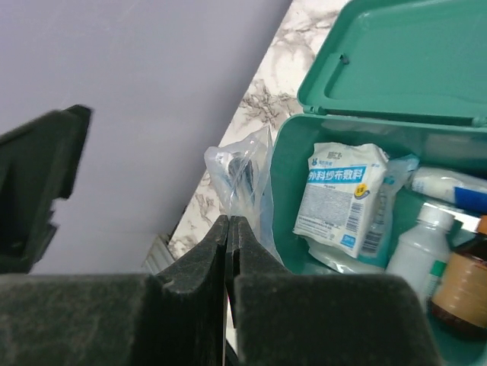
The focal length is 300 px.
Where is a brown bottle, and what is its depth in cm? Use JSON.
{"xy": [460, 282], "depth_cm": 24.6}
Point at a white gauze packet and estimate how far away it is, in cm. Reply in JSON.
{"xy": [342, 198], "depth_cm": 31.0}
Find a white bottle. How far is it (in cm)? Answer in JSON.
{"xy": [415, 252], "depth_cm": 27.7}
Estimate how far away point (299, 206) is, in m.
0.364
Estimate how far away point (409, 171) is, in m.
0.310
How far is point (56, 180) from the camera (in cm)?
16.0
